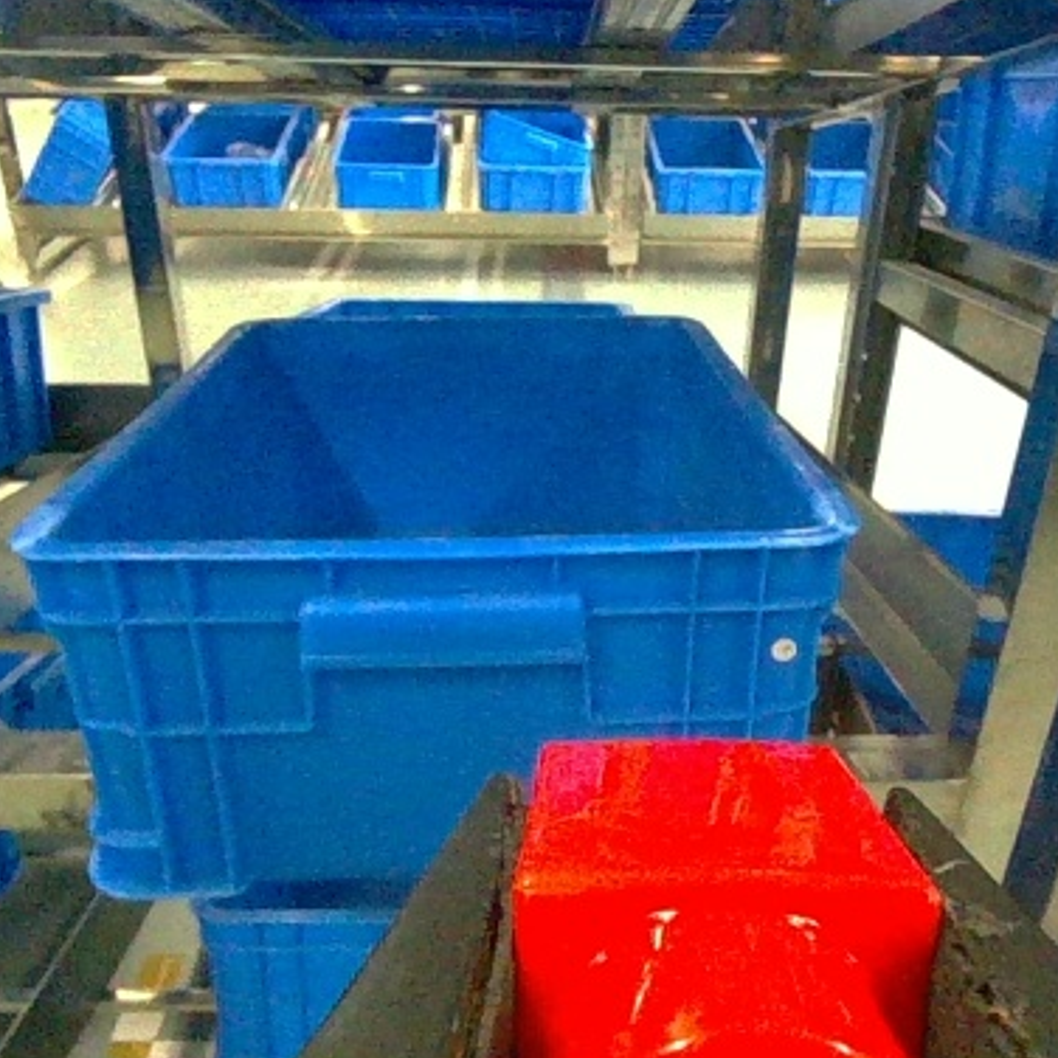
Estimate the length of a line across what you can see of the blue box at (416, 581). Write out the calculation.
Real span ~ 31.9 cm
Endpoints: (69, 665), (827, 483)
Span in the image = sqrt((827 - 69)**2 + (665 - 483)**2) = 780 px
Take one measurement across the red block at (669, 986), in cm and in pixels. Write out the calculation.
Real span ~ 2.8 cm
Endpoints: (519, 986), (927, 986)
Span in the image = 927 - 519 = 408 px
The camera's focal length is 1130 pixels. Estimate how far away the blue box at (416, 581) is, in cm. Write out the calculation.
Distance from the camera = focal length * real span / span in the image = 1130 * 31.9 / 780 = 46.2 cm
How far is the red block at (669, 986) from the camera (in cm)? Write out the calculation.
Distance from the camera = focal length * real span / span in the image = 1130 * 2.8 / 408 = 7.8 cm
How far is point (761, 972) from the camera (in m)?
0.073
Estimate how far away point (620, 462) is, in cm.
84.4
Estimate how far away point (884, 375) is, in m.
1.194
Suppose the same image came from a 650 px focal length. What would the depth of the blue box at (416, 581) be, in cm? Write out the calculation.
Distance from the camera = focal length * real span / span in the image = 650 * 31.9 / 780 = 26.6 cm
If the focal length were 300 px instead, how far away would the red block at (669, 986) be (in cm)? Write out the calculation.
Distance from the camera = focal length * real span / span in the image = 300 * 2.8 / 408 = 2.1 cm
